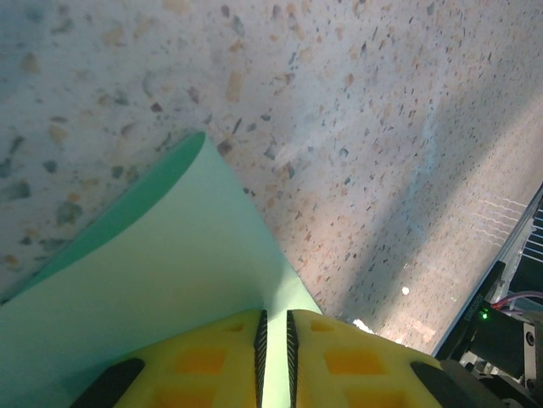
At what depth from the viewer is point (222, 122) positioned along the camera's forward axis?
62 millimetres

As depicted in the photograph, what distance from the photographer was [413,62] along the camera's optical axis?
0.104 m

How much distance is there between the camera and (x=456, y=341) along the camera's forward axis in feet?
1.237

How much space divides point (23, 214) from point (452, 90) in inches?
5.82

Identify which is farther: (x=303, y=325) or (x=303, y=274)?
(x=303, y=274)

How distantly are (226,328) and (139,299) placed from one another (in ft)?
0.076

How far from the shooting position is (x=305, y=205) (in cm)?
9.0

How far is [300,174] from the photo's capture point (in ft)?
0.275

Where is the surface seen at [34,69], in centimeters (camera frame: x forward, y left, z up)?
(4.0, 2.9, 1.7)

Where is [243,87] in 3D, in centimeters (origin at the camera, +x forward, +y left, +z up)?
(6.3, 0.5, 2.2)

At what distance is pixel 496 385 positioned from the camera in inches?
5.77

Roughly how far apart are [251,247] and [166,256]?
2.2 centimetres

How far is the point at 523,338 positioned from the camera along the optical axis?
361 millimetres

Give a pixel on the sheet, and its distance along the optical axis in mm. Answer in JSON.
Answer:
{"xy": [170, 255], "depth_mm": 62}

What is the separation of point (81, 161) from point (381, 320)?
16.9 cm

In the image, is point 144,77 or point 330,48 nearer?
point 144,77

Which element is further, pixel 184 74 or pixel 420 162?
pixel 420 162

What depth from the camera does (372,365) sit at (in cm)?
6.3
